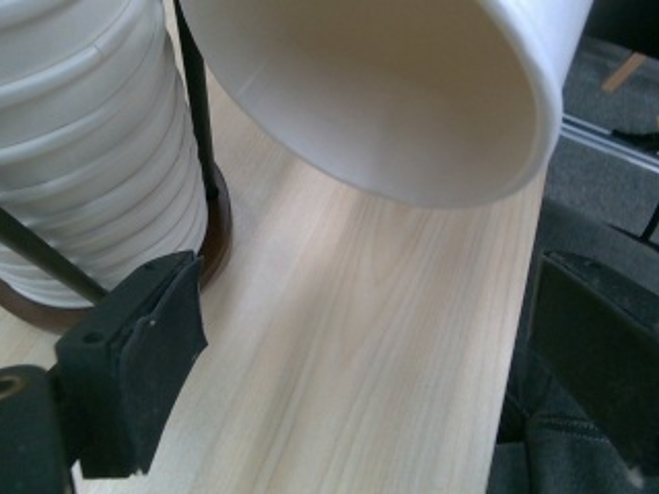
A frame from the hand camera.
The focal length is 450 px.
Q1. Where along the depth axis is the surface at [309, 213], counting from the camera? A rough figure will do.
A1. Around 23cm.

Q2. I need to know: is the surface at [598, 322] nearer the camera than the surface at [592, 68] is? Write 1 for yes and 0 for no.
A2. 1

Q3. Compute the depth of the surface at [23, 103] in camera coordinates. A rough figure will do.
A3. About 9cm from the camera.

